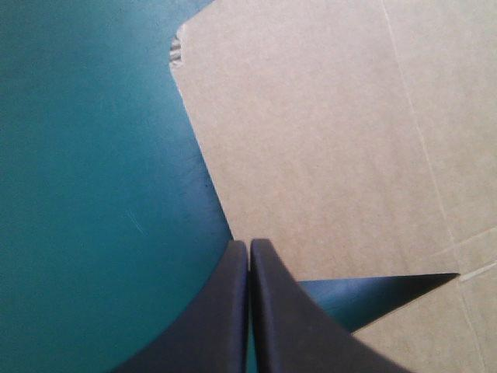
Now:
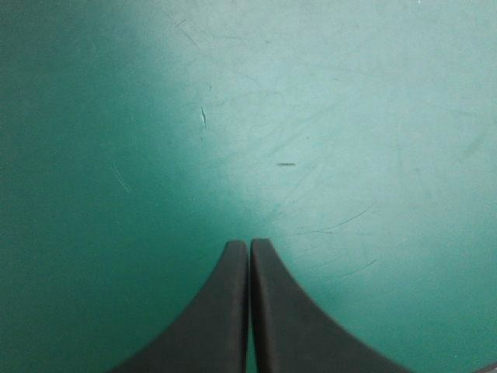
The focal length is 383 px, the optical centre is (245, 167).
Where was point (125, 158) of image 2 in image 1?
[138, 202]
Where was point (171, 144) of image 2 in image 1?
[178, 190]
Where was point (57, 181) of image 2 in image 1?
[79, 222]
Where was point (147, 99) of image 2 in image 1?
[158, 151]
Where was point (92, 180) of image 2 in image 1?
[109, 221]
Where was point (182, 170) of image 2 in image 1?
[187, 213]
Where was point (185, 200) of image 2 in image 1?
[190, 239]
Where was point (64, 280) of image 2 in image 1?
[84, 309]
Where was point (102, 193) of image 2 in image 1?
[118, 232]
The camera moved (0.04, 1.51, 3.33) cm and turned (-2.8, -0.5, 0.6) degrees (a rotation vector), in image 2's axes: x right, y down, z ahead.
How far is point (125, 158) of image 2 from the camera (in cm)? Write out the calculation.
In image 1: (138, 202)
Lens distortion: small
Without the rotation = (138, 202) rotated by (2.8, 0.5, -0.6) degrees = (142, 184)
Shift in y = 184 − 158 = 26 px
Pixels from centre = 184 − 167 = 17 px
Depth = (focal length × move down − pixels from centre × move ahead) / shift = (383 × 1.51 − 17 × 3.33) / 26 = (578.33 − 56.61) / 26 = 521.72 / 26 = 20.1 cm
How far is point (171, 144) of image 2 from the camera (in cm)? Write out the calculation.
In image 1: (178, 190)
Lens distortion: small
Without the rotation = (178, 190) rotated by (2.8, 0.5, -0.6) degrees = (182, 172)
Shift in y = 172 − 144 = 28 px
Pixels from centre = 172 − 167 = 5 px
Depth = (focal length × move down − pixels from centre × move ahead) / shift = (383 × 1.51 − 5 × 3.33) / 28 = (578.33 − 16.65) / 28 = 561.68 / 28 = 20.1 cm
